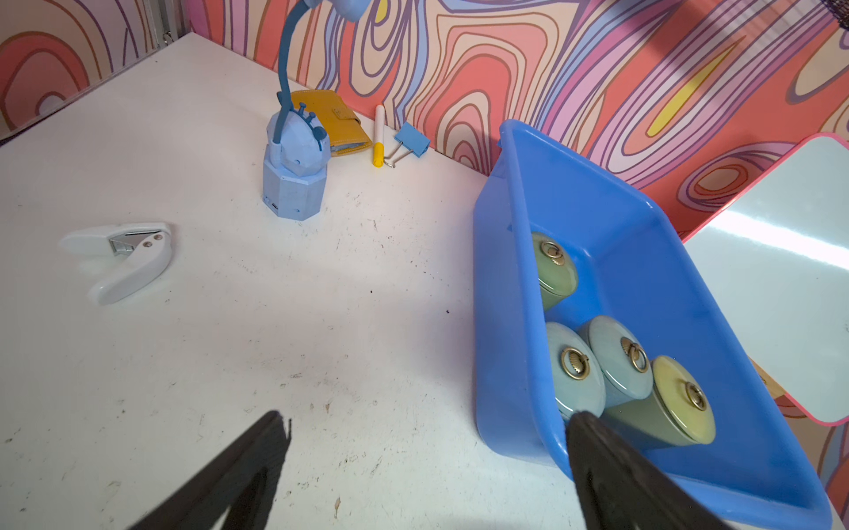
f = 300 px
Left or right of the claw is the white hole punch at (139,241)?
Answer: left
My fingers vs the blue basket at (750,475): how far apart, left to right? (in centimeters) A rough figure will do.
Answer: 31 cm to the right
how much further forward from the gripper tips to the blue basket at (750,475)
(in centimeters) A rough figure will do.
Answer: 10 cm
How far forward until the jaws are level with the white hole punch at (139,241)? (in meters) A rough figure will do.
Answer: 0.15 m
